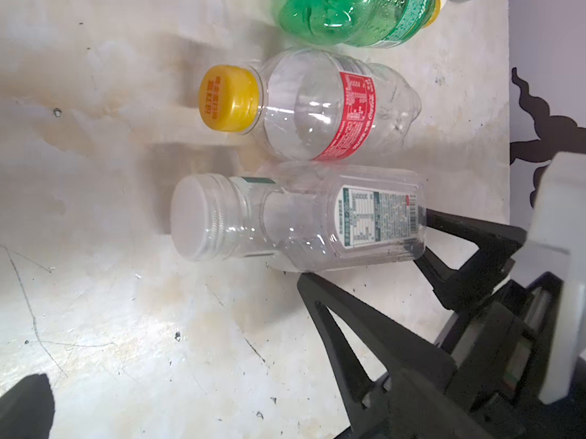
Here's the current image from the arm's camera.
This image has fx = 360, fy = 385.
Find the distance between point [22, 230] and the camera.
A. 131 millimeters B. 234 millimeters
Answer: A.
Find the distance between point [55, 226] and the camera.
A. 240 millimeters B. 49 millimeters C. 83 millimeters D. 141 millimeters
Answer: D.
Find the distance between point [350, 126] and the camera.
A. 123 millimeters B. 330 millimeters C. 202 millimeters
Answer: C.
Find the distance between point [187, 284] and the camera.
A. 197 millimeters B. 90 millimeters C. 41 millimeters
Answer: A.
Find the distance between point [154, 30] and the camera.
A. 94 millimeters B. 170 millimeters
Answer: B.
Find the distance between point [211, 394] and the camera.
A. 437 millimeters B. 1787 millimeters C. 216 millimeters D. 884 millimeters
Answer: C.
